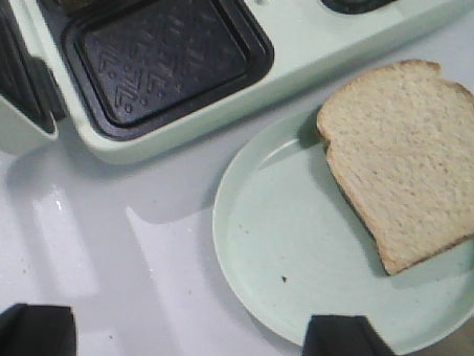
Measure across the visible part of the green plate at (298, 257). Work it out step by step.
True span: about 17.8 cm
Edge pixels: (224, 175), (457, 325)
Apparent span = sqrt((457 - 224)^2 + (325 - 175)^2) = 277 px
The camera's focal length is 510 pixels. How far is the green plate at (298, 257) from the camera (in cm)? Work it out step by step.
Distance from the camera = focal length * true span / apparent span = 510 * 17.8 / 277 = 32.8 cm
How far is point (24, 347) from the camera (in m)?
0.10
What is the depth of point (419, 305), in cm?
33.6
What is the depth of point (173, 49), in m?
0.38
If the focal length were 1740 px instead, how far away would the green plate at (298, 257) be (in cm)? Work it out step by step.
Distance from the camera = focal length * true span / apparent span = 1740 * 17.8 / 277 = 111.8 cm
